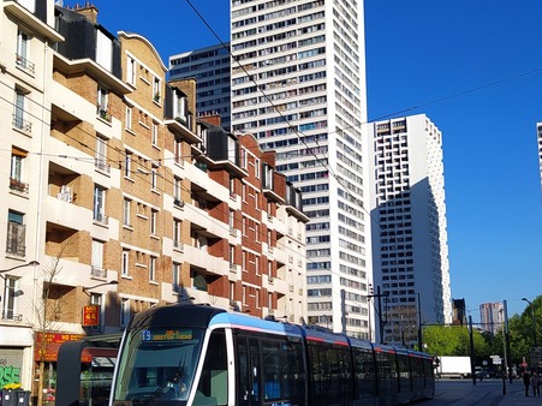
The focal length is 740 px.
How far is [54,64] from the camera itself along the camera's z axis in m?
36.1

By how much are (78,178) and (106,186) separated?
2130 millimetres

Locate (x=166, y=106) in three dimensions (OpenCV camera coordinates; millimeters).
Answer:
(-6348, -5835, 44856)

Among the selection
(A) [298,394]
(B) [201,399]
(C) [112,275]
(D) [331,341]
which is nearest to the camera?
(B) [201,399]

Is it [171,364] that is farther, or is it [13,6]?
[13,6]

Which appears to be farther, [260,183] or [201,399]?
[260,183]

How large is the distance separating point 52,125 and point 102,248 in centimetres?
654

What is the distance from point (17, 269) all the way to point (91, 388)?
10684 millimetres

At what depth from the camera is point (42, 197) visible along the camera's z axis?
32795 mm

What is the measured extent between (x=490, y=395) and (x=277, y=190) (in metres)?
25.1

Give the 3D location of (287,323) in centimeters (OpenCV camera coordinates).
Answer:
(46, 337, 2043)

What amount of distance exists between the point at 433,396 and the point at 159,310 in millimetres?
34219

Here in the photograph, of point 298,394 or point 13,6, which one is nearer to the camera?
point 298,394

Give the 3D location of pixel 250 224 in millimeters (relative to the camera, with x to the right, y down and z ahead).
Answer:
(-1634, 1686, 58305)

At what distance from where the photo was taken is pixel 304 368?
65.8ft

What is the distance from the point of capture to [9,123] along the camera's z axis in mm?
31570

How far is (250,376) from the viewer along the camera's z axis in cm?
1621

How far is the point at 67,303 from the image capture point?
113ft

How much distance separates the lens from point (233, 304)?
52.3 meters

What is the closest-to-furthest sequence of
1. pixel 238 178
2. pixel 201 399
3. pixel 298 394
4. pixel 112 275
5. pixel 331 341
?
pixel 201 399 < pixel 298 394 < pixel 331 341 < pixel 112 275 < pixel 238 178

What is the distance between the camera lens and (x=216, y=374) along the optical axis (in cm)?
1491

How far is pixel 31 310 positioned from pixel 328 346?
14898mm

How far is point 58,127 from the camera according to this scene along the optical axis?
36233 mm
